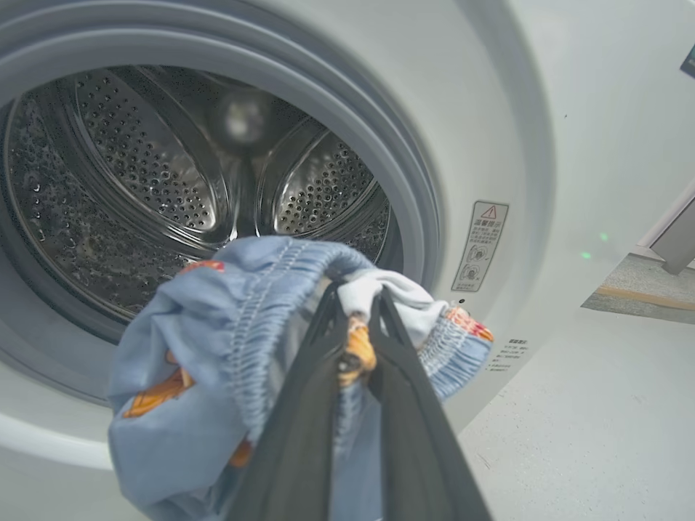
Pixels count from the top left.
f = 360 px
camera depth of point (x=211, y=110) (cm)	48.8
estimated depth of point (x=490, y=234) (cm)	24.3
point (x=604, y=296) camera range (cm)	120.8
excess range of point (x=666, y=291) relative to point (x=35, y=341) (cm)	102.8
